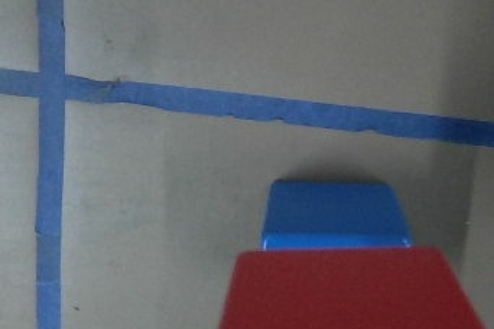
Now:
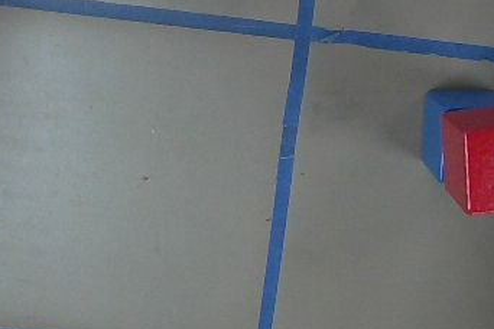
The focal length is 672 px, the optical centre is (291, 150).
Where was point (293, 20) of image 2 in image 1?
[33, 66]
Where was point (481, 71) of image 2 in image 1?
[363, 149]
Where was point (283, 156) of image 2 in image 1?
[43, 282]
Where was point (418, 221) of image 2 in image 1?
out of view
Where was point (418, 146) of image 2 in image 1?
hidden
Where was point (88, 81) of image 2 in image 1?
out of view
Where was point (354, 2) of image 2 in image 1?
[133, 33]
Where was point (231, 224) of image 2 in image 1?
out of view
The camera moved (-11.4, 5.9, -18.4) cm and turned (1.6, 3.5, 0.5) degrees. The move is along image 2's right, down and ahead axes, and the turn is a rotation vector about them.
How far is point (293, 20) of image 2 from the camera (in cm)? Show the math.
Same point in image 1: (33, 66)
Lens distortion: small
Corrected for the turn = (33, 66) rotated by (-1.6, -3.5, -0.5) degrees = (-15, 86)
Parallax in x = -15 − 293 = -308 px
Pixels from centre = -15 − 291 = -306 px
Depth = (focal length × move right − pixels from centre × move ahead) / parallax = (672 × (-11.4) − (-306) × (-18.4)) / (-308) = (-7660.8 − 5630.4) / (-308) = -13291.2 / (-308) = 43.2 cm
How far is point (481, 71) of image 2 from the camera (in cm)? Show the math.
Same point in image 1: (363, 149)
Lens distortion: small
Corrected for the turn = (363, 149) rotated by (-1.6, -3.5, -0.5) degrees = (322, 167)
Parallax in x = 322 − 481 = -159 px
Pixels from centre = 322 − 291 = 31 px
Depth = (focal length × move right − pixels from centre × move ahead) / parallax = (672 × (-11.4) − 31 × (-18.4)) / (-159) = (-7660.8 − (-570.4)) / (-159) = -7090.4 / (-159) = 44.6 cm
